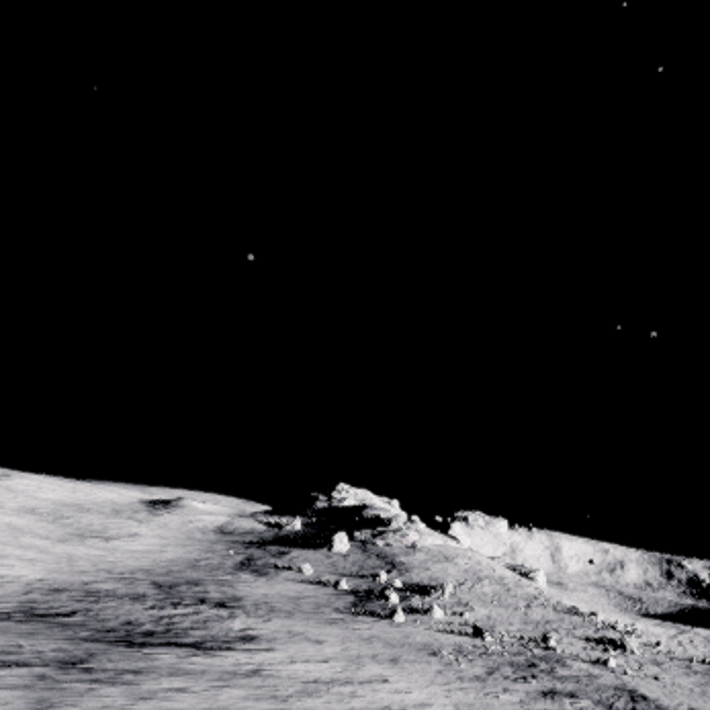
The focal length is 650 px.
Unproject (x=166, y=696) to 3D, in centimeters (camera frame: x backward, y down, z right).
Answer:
(-1450, 785, -417)

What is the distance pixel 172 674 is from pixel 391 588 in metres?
48.0

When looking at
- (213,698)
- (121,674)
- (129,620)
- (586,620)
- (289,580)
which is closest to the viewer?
(213,698)

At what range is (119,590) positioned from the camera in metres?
45.2

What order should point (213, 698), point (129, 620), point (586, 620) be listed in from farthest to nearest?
point (586, 620)
point (129, 620)
point (213, 698)

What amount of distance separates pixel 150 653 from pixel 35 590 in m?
22.8

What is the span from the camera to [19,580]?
43.4 metres

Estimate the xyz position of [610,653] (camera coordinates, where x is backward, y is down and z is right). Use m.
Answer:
(-45.64, 23.79, 20.06)

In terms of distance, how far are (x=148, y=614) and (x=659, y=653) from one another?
4097 centimetres

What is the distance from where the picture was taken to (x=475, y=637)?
4287 cm

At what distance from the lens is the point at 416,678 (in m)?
24.4

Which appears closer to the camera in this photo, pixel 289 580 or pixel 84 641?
pixel 84 641

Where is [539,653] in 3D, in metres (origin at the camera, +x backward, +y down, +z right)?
(-39.36, 20.15, 12.20)

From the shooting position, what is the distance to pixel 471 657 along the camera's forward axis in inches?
1307

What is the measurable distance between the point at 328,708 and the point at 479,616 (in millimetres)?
45228

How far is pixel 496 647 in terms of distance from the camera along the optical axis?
3909 centimetres

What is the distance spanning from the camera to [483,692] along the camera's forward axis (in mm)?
22964

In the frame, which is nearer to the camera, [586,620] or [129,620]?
[129,620]

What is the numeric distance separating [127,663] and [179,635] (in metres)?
11.2

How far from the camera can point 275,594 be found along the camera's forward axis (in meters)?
56.2

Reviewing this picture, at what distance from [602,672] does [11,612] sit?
3092 centimetres

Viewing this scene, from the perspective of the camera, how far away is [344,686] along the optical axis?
791 inches

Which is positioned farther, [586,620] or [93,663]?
[586,620]
